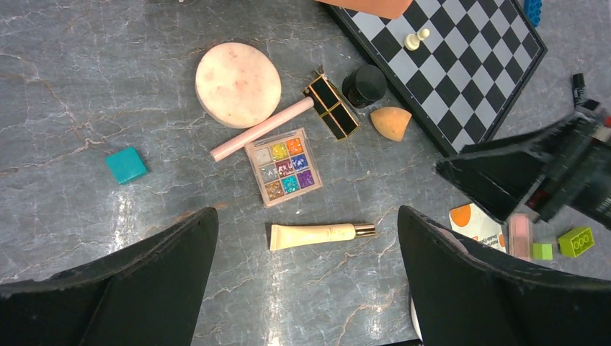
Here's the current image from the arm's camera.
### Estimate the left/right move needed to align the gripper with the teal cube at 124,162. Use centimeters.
left 15.7 cm

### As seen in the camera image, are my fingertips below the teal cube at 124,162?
yes

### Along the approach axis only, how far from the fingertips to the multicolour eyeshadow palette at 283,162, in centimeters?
14.8 cm

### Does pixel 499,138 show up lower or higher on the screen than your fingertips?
higher

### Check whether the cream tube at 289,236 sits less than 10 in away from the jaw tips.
yes

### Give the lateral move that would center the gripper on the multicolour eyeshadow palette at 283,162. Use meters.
left 0.027 m

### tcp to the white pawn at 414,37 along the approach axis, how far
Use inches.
12.1 in

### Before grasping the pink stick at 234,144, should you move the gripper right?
no

